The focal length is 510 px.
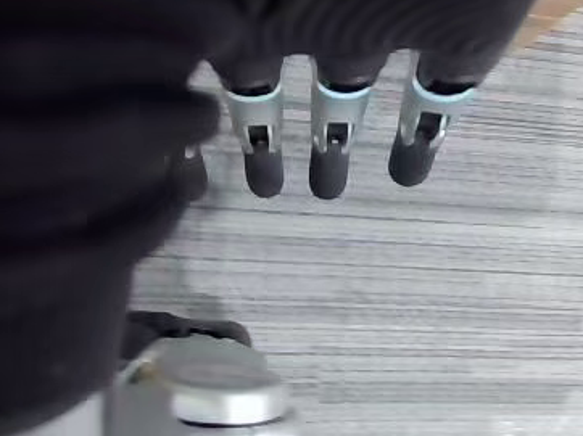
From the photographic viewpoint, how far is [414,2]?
0.09m

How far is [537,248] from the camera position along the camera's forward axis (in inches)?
26.21

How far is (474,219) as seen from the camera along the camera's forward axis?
0.65 m

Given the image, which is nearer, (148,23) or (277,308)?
(148,23)

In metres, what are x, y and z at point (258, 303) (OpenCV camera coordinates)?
(-0.039, 0.101, 0.590)

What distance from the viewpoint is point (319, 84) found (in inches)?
5.99

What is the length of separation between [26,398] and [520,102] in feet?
2.31

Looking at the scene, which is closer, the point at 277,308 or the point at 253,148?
the point at 253,148

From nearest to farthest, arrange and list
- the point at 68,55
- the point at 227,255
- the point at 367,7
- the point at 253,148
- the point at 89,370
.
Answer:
the point at 68,55 < the point at 89,370 < the point at 367,7 < the point at 253,148 < the point at 227,255

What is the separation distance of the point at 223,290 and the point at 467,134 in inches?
14.40

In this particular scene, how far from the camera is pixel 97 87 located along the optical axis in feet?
0.17

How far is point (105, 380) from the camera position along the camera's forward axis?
77 millimetres

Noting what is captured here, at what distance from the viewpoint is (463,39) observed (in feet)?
0.36

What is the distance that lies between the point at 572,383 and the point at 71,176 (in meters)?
0.75

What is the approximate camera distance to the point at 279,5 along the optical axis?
85 millimetres

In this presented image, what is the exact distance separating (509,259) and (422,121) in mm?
547

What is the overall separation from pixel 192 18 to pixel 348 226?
0.57 metres

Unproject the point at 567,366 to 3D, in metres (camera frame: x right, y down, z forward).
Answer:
(0.351, 0.190, 0.658)

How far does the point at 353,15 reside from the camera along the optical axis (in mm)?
93

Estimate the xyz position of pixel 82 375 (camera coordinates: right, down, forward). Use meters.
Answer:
(-0.030, 0.022, 0.070)

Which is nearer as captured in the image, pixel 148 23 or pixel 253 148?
pixel 148 23

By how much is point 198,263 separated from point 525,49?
0.49 metres

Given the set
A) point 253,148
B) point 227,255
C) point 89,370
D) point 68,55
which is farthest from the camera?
point 227,255
